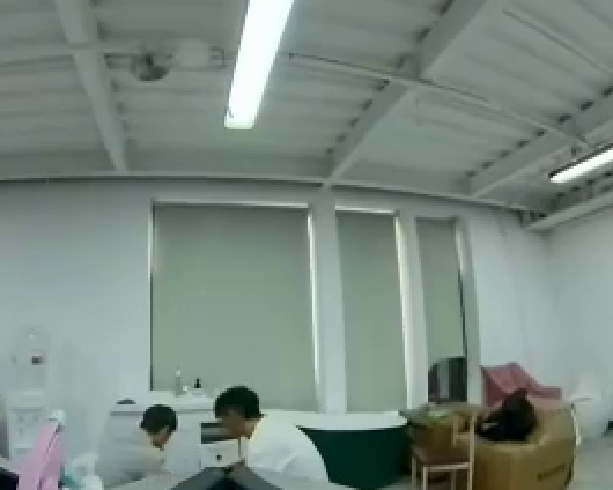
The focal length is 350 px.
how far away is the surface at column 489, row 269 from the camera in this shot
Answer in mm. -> ~3830 mm
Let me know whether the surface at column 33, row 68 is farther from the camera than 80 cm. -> Yep
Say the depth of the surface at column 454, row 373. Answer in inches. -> ~141.7 in
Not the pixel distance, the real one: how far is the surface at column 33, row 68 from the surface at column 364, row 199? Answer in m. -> ~2.969 m
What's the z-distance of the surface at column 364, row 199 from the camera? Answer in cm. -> ~356.3 cm
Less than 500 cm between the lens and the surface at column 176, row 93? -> Yep
